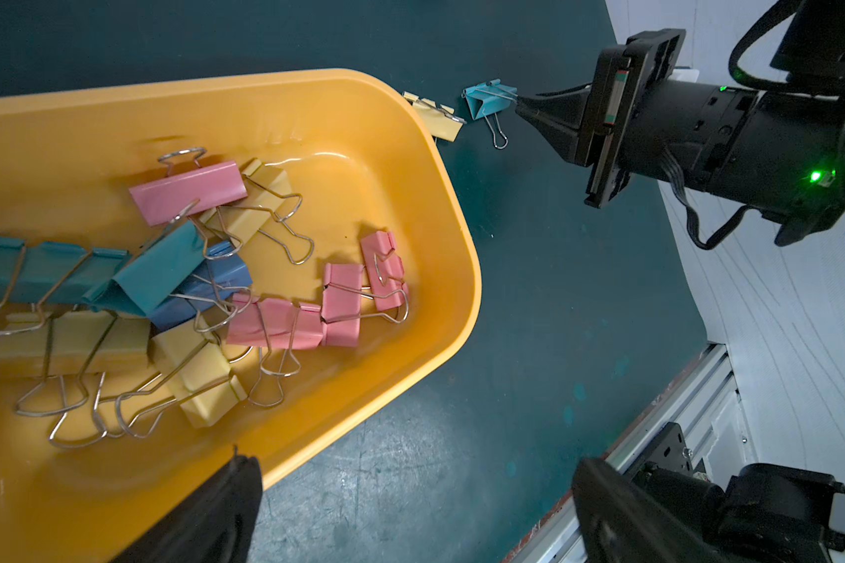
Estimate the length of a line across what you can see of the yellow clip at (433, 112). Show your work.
Actual size ≈ 4.8 cm
Edge pixels: (413, 93), (456, 135)
Apparent size = sqrt((456 - 413)^2 + (135 - 93)^2) = 60 px
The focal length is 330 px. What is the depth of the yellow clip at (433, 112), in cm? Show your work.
Depth = focal length * actual size / apparent size = 330 * 4.8 / 60 = 26.4 cm
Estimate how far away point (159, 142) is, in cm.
15.9
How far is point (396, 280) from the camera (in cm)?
23.2
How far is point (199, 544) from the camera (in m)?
0.072
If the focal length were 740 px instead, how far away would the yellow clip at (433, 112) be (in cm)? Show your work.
Depth = focal length * actual size / apparent size = 740 * 4.8 / 60 = 59.2 cm
